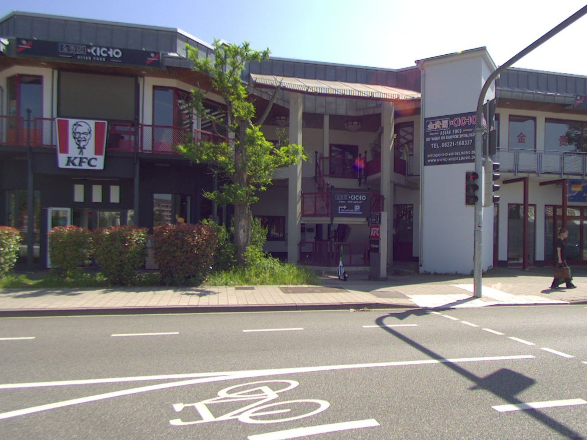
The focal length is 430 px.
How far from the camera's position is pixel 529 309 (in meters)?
9.04

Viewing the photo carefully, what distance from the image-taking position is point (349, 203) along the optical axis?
16.6 m

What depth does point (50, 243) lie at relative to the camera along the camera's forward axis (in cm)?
1120

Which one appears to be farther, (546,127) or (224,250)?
(546,127)

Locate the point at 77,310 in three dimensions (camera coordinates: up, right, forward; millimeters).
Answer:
(-1624, -3997, 8249)

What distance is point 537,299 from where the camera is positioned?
10.2 metres

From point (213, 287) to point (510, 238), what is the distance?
14661 mm

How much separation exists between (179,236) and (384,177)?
9.97 meters

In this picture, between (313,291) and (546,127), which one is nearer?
(313,291)

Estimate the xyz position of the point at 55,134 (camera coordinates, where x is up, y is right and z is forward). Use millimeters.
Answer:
(2619, -7590, 14321)

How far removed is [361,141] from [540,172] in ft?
32.3

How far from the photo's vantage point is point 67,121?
47.5ft

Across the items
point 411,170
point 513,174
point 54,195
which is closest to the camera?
point 54,195

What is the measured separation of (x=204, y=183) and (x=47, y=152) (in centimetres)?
557

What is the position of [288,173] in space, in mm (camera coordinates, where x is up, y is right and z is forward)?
(1818, -194, 17499)

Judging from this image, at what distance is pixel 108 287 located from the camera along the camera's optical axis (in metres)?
10.8

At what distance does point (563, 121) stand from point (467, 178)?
15.2 meters

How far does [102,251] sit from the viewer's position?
1083 cm

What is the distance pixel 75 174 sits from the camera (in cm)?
1490

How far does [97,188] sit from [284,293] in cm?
975

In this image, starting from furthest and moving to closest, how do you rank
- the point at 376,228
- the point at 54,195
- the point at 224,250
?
the point at 54,195
the point at 376,228
the point at 224,250

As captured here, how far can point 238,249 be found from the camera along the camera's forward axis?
1272cm

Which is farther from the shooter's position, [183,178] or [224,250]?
[183,178]
